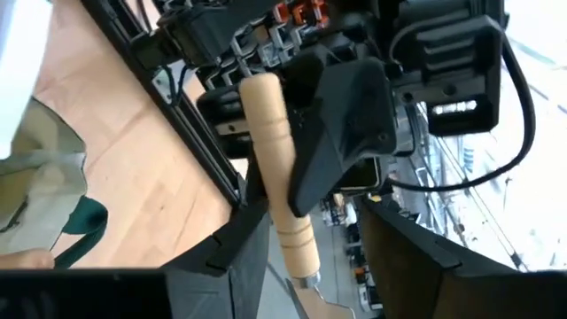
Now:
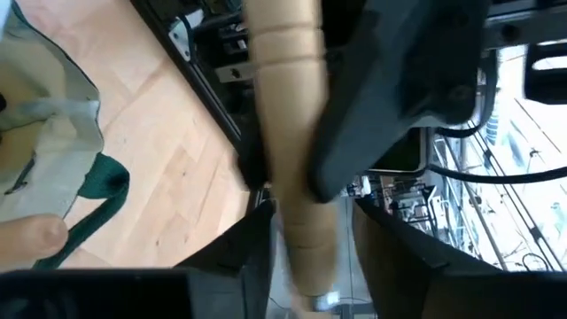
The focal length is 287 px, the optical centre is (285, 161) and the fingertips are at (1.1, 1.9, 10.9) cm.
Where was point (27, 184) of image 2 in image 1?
[19, 224]
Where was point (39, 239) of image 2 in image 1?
[33, 267]
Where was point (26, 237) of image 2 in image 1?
[21, 267]
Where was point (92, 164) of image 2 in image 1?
[76, 205]
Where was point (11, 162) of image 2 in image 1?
[5, 203]
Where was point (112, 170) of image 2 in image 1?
[92, 209]
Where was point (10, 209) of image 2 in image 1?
[5, 245]
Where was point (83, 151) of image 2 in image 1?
[69, 195]
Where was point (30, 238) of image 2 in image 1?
[24, 268]
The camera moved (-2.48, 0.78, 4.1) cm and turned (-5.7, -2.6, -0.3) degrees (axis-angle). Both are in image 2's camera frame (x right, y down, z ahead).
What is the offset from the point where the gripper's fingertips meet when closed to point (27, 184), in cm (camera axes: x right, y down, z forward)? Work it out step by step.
Match in image 1: (19, 224)
Lens distortion: small
Corrected for the turn = (19, 224) rotated by (5.7, 2.6, 0.3) degrees = (46, 191)
Disparity in x = 46 - 27 = 19 px
Pixels from centre = 46 - 285 = -239 px
Depth = (focal length · move right - pixels from centre · move ahead) / disparity = (287 · (-2.48) - (-239) · 4.1) / 19 = (-711.76 - (-979.9)) / 19 = 268.14 / 19 = 14.1 cm
Right of the camera ≈ -12.9 cm
Down from the camera ≈ 1.2 cm
Offset = (right, down, depth) - fingertips = (-12.9, 1.2, 14.1) - (1.1, 1.9, 10.9) = (-14.0, -0.7, 3.2) cm
Is that point where the fingertips would close? no
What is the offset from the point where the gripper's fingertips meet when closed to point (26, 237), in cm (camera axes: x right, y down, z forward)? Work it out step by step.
Match in image 1: (21, 267)
Lens distortion: small
Corrected for the turn = (21, 267) rotated by (5.7, 2.6, 0.3) degrees = (51, 231)
Disparity in x = 51 - 26 = 25 px
Pixels from centre = 51 - 285 = -234 px
Depth = (focal length · move right - pixels from centre · move ahead) / disparity = (287 · (-2.48) - (-234) · 4.1) / 25 = (-711.76 - (-959.4)) / 25 = 247.64 / 25 = 9.9 cm
Right of the camera = (x - centre x) · depth / focal length = (26 - 285) · 9.9 / 287 = -8.9 cm
Down from the camera = (y - centre y) · depth / focal length = (237 - 161) · 9.9 / 287 = 2.6 cm
Offset = (right, down, depth) - fingertips = (-8.9, 2.6, 9.9) - (1.1, 1.9, 10.9) = (-10.0, 0.7, -1.0) cm
Is that point where the fingertips would close? no
